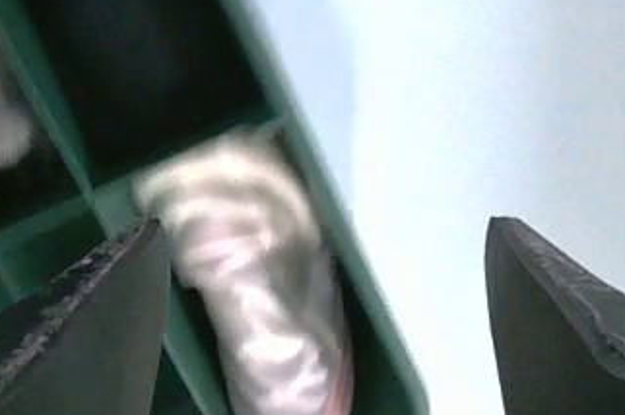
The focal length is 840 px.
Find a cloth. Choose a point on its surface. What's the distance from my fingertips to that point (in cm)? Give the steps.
Where the fingertips would meet: pixel (324, 240), depth ≈ 14.9 cm
Cloth: pixel (228, 200), depth ≈ 27.1 cm
Ahead = object depth − fingertip depth = 27.1 − 14.9 = 12.2 cm
Right of the fingertips ≈ -3.3 cm
Down from the fingertips ≈ 0.3 cm
Total distance = √(ahead² + right² + down²) = √(12.2² + (-3.3)² + 0.3²) = 12.6 cm
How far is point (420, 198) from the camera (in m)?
0.327
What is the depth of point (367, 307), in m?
0.279
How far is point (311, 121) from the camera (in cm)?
31.4
